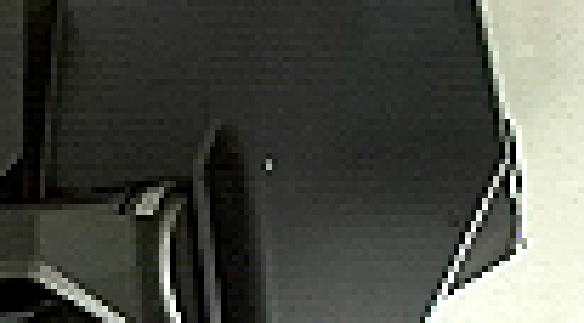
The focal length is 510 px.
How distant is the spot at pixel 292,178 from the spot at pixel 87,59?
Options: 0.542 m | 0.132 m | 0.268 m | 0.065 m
0.268 m
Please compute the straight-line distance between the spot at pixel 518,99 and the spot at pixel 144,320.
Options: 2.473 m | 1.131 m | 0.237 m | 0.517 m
0.517 m
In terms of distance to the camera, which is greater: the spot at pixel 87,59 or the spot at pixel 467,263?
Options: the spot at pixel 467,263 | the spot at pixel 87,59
the spot at pixel 87,59
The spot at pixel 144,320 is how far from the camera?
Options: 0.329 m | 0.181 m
0.329 m
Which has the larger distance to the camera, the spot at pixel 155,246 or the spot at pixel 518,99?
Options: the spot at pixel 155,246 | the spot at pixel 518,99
the spot at pixel 518,99
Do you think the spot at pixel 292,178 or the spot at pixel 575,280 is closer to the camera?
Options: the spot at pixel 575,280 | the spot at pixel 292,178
the spot at pixel 292,178
